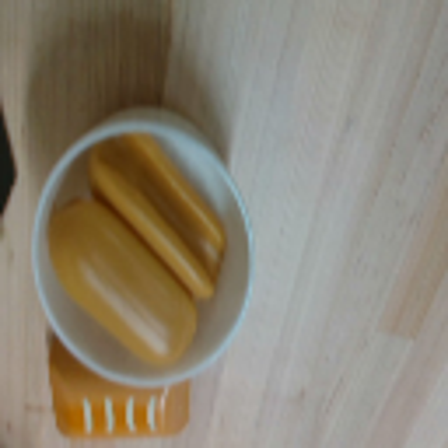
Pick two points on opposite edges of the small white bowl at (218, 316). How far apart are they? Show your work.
True size ≈ 11.2 cm
Edge pixels: (33, 248), (250, 248)
Apparent size = 250 - 33 = 217 px
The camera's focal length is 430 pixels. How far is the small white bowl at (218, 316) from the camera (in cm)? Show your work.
Distance = focal length * true size / apparent size = 430 * 11.2 / 217 = 22.2 cm
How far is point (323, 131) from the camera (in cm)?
25.2
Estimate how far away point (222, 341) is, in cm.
23.9
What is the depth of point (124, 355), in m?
0.247
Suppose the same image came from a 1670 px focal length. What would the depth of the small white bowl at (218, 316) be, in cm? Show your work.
Distance = focal length * true size / apparent size = 1670 * 11.2 / 217 = 86.2 cm
